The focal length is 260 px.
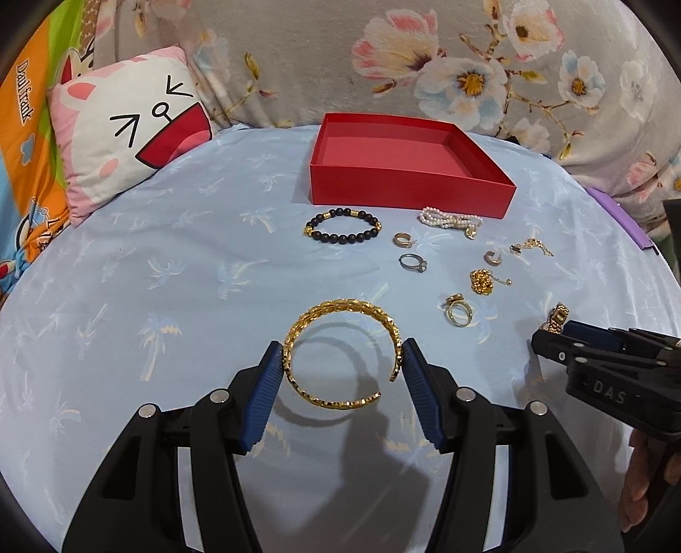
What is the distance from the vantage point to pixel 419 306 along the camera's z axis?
0.595 feet

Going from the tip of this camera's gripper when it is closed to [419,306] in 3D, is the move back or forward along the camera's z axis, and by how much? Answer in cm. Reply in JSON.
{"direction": "forward", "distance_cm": 5.1}

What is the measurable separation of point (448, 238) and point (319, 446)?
21.5 cm

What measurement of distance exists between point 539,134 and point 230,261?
0.73 m

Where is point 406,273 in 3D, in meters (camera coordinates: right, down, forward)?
(0.053, -0.002, 0.205)

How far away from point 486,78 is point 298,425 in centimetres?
66.6

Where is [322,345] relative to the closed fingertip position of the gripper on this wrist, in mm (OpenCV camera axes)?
(-11, 8, 28)

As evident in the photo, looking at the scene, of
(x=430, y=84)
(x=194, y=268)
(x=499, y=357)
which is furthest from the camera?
(x=430, y=84)

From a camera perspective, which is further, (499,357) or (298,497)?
(499,357)

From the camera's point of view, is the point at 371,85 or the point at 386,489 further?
the point at 371,85

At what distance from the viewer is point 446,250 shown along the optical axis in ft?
0.75

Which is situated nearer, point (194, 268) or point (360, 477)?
point (360, 477)

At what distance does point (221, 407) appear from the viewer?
66 millimetres

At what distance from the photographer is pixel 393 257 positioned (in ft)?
0.72

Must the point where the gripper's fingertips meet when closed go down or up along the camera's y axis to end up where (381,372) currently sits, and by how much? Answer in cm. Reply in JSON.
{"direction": "down", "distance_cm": 2.2}

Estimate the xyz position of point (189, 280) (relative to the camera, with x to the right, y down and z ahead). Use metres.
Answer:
(-0.126, 0.004, 0.192)

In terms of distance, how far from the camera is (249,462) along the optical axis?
0.340 feet

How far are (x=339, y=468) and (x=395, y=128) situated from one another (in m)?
0.49

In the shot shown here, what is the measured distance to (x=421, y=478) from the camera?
0.326 feet

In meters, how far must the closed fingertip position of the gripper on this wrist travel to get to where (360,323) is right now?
0.04

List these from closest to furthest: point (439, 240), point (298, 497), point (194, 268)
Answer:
point (298, 497) → point (194, 268) → point (439, 240)

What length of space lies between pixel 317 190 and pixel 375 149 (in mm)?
193

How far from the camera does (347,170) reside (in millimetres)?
249

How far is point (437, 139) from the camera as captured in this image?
42.4 cm

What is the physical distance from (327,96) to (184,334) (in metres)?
0.55

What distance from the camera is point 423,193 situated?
26.5cm

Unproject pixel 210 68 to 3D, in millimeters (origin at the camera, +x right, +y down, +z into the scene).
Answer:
(-304, -482, 407)
